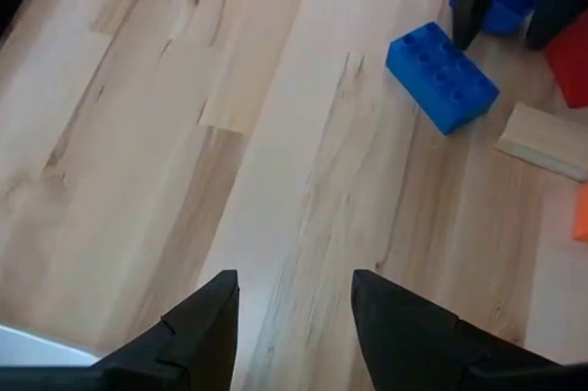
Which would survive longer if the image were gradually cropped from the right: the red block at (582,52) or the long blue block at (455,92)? The long blue block
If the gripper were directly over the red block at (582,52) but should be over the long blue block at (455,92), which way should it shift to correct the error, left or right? Left
